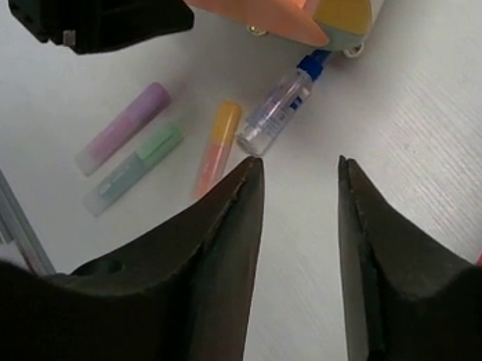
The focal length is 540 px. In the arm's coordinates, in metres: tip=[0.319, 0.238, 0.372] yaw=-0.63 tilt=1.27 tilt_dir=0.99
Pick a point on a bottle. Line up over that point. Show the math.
Bottle: at (271, 118)
Spot straight below the gripper: (384, 279)
Offset right in the image ~ -0.100 m
Offset up in the image ~ 0.147 m
Image right, in the arm's axes = (cos(yaw), sin(yaw)) = (cos(-0.63), sin(-0.63)) = (0.808, -0.589)
Image up, in the arm's axes = (-sin(yaw), cos(yaw)) = (0.589, 0.808)
Move = offset right * image right + offset up * image up = -0.100 * (0.808, -0.589) + 0.147 * (0.589, 0.808) = (0.006, 0.178) m
Target = tip + move = (0.319, 0.238) + (0.006, 0.178) = (0.325, 0.416) m
Distance to move = sqrt(0.006**2 + 0.178**2) = 0.178 m
Lined up already (within 0.02 m)? 0.178 >= 0.02, so no
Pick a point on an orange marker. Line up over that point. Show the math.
Orange marker: at (228, 116)
Spot straight below the gripper: (384, 279)
Offset right in the image ~ -0.146 m
Offset up in the image ~ 0.154 m
Image right, in the arm's axes = (cos(yaw), sin(yaw)) = (cos(-0.63), sin(-0.63)) = (0.808, -0.589)
Image up, in the arm's axes = (-sin(yaw), cos(yaw)) = (0.589, 0.808)
Move = offset right * image right + offset up * image up = -0.146 * (0.808, -0.589) + 0.154 * (0.589, 0.808) = (-0.027, 0.210) m
Target = tip + move = (0.319, 0.238) + (-0.027, 0.210) = (0.292, 0.448) m
Distance to move = sqrt((-0.027)**2 + 0.210**2) = 0.212 m
Lined up already (within 0.02 m)? 0.212 >= 0.02, so no
